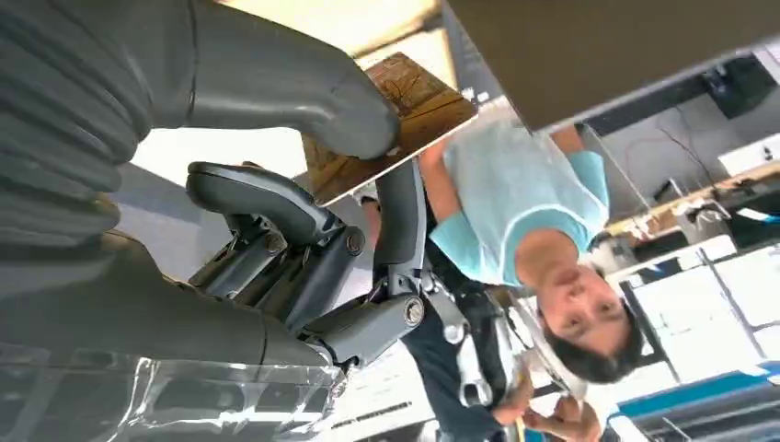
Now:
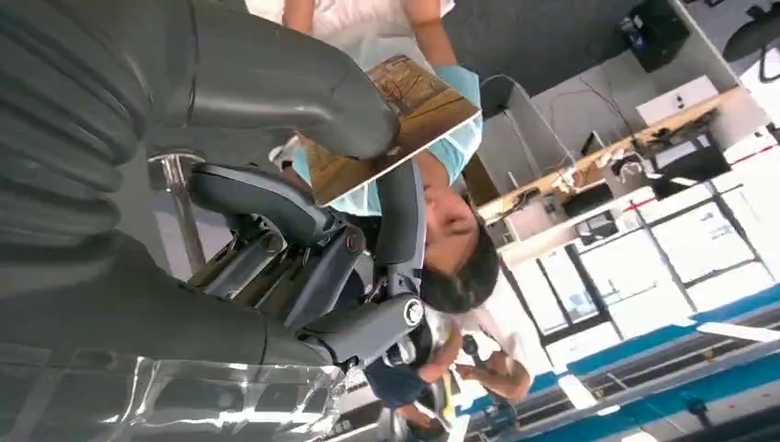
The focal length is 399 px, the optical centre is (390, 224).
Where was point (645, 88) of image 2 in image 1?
[725, 134]
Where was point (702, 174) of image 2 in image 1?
out of view
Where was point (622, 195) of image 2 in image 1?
[697, 243]
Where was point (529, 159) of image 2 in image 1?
hidden
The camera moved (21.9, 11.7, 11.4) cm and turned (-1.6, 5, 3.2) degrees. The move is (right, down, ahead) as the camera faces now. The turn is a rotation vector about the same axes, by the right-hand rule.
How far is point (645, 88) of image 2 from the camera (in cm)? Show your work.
In image 1: (725, 134)
Lens distortion: small
Without the rotation = (725, 134) rotated by (1.6, -5, -3.2) degrees = (666, 112)
Disparity in y = 112 - 88 = 24 px
Pixels from centre = 112 - 224 = -112 px
Depth = (focal length * move down - pixels from centre * move ahead) / disparity = (399 * 11.7 - (-112) * 11.4) / 24 = (4668.3 - (-1276.8)) / 24 = 5945.1 / 24 = 247.7 cm
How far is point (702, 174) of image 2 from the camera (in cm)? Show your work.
In image 1: out of view, so can't triangulate
Depth ≈ 237.0 cm
